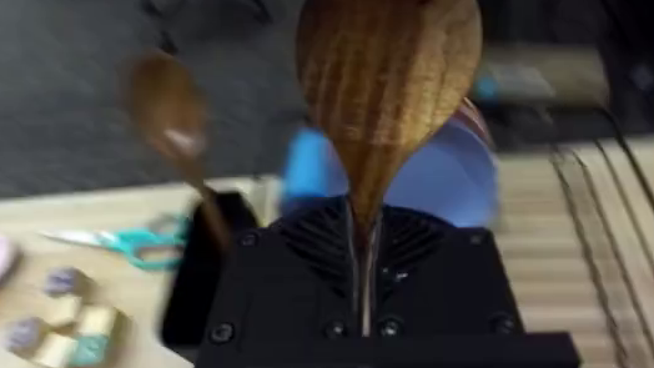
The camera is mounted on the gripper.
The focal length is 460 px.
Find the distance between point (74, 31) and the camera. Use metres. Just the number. 2.7
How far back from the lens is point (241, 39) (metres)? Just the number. 2.4
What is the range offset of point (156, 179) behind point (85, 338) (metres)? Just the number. 1.4
